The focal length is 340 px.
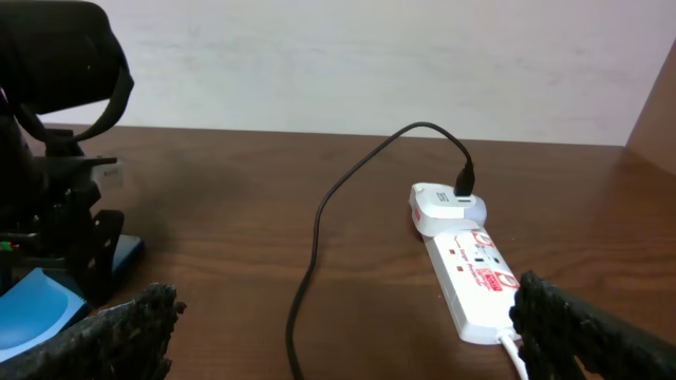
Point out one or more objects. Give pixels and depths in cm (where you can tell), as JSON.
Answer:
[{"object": "pale wall", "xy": [369, 63], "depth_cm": 55.8}, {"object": "charger cable", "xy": [316, 232]}, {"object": "socket", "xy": [476, 277], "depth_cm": 29.8}]

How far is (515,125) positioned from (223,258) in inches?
21.60

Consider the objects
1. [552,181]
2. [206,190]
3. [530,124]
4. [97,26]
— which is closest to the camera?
[97,26]

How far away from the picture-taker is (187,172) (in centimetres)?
49.4

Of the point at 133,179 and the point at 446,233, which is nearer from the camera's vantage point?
the point at 446,233

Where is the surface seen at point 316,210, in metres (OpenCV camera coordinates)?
(-0.023, 0.027, 0.423)

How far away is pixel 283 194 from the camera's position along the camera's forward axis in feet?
1.48

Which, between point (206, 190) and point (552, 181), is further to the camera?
point (552, 181)

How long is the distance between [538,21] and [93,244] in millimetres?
643

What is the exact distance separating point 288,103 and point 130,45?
0.26 m

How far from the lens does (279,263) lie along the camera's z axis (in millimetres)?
344

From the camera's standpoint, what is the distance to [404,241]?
379 mm

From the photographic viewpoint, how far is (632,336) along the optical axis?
0.207ft

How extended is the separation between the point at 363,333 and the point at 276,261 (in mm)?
115

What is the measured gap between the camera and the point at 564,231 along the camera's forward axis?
0.40m

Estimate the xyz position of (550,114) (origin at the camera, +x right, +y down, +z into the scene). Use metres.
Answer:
(0.385, -0.132, 0.606)

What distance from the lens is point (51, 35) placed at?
0.685 feet

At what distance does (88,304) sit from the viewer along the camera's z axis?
274mm
